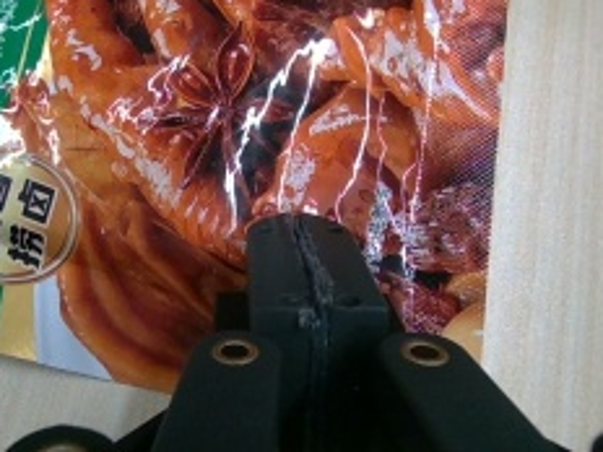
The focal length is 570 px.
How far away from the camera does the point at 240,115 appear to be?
113 millimetres

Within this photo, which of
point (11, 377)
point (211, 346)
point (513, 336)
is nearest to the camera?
point (211, 346)

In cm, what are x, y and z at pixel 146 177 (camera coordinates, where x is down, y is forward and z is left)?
(-0.9, 10.6, 3.0)

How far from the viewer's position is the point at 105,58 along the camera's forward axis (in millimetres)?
111

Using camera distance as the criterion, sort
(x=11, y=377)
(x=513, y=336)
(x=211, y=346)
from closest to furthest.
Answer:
(x=211, y=346) < (x=11, y=377) < (x=513, y=336)

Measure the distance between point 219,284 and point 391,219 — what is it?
0.122ft

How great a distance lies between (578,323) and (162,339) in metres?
0.086

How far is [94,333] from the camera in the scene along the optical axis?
102mm

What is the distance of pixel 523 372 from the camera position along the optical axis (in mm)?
119

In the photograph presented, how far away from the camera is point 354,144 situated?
0.387 ft

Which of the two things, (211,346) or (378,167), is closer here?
(211,346)

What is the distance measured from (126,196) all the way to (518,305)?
0.084 meters

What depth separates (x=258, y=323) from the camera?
2.94 inches

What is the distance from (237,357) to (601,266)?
0.308 ft

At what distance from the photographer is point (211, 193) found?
108 millimetres

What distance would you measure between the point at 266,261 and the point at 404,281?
40 mm

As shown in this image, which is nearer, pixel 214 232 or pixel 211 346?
pixel 211 346

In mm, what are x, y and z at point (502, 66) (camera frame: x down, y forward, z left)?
(-37, 136, -46)

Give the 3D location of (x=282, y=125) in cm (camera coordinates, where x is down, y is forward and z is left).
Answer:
(-2.0, 11.5, 0.4)

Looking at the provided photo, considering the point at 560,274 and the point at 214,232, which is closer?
the point at 214,232

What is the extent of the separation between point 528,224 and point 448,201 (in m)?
0.021

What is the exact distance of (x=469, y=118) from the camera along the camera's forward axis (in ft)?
0.420

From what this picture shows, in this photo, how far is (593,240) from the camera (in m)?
0.130
